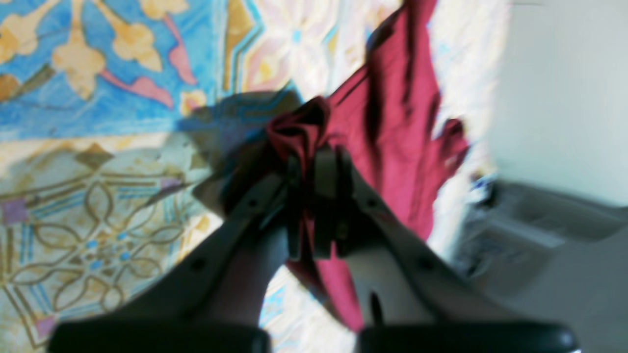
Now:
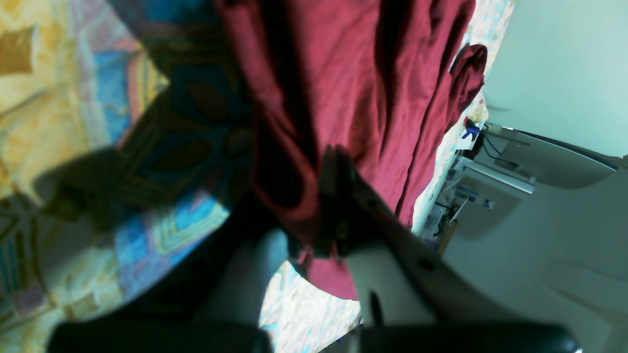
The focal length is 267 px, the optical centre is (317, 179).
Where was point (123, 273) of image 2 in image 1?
hidden
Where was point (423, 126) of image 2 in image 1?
[416, 183]
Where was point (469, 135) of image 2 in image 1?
[477, 189]
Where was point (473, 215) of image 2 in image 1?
[503, 270]
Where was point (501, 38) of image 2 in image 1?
[491, 105]
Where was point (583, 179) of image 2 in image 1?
[606, 230]
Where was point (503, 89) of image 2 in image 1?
[503, 144]
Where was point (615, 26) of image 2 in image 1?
[589, 92]
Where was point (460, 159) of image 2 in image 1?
[472, 212]
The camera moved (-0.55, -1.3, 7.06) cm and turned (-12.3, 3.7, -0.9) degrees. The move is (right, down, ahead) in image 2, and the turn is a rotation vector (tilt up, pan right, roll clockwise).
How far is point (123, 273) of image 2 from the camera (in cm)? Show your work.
Match in image 1: hidden, so can't triangulate
Depth by eye ~ 7.8 cm
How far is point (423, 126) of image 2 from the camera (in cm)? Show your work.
Match in image 1: (416, 183)
Lens distortion: small
Without the rotation = (416, 183) rotated by (12.3, -3.7, 0.9) degrees = (399, 127)
Disparity in x = 399 - 423 = -24 px
Pixels from centre = 399 - 317 = 82 px
Depth = (focal length * move right - pixels from centre * move ahead) / disparity = (267 * (-0.55) - 82 * 7.06) / (-24) = (-146.85 - 578.92) / (-24) = -725.77 / (-24) = 30.2 cm
